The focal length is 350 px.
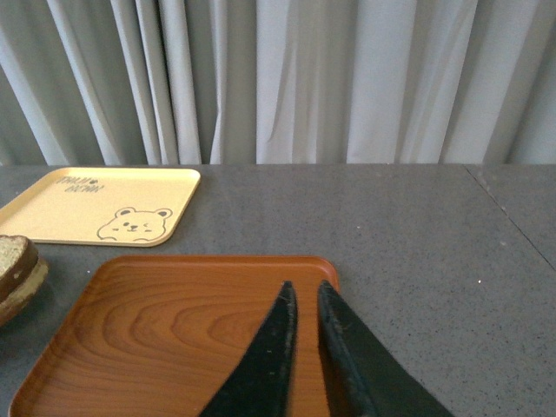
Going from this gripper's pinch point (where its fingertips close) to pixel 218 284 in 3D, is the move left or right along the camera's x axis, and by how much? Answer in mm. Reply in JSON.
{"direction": "left", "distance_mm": 83}

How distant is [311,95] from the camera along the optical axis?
63.1cm

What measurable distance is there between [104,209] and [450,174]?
63.5cm

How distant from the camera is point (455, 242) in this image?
1.624 ft

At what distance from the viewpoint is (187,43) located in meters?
0.585

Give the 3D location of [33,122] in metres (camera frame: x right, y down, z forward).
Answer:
(-0.488, -0.179, 0.683)

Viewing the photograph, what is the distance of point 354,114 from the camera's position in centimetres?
64.3

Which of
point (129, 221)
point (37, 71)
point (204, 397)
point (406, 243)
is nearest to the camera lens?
point (204, 397)

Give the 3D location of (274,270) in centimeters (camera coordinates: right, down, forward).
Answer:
(-0.5, 7.6, 45.2)

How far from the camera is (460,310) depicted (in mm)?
395

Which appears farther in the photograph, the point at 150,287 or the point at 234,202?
the point at 234,202

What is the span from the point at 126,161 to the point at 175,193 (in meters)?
0.195

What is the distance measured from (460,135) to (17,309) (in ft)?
2.401

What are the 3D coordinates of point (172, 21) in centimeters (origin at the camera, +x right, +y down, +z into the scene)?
(-17.2, -31.2, 55.9)

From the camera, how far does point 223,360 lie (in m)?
0.346

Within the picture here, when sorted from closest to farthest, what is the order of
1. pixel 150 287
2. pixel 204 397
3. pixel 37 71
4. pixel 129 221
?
pixel 204 397
pixel 150 287
pixel 129 221
pixel 37 71

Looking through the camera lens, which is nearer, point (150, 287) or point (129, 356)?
point (129, 356)

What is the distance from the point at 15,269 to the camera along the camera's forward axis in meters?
0.355

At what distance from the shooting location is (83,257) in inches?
19.12

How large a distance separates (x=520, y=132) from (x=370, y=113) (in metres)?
0.320

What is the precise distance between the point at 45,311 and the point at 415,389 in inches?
18.23

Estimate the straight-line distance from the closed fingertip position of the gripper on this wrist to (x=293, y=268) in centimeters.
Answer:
35.8

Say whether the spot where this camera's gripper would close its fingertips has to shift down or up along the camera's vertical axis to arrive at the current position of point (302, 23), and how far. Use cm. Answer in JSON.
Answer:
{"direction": "up", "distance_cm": 32.3}

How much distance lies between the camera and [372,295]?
0.415m

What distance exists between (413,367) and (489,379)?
70mm

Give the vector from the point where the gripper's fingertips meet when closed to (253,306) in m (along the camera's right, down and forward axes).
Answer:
(-0.037, 0.086, 0.302)
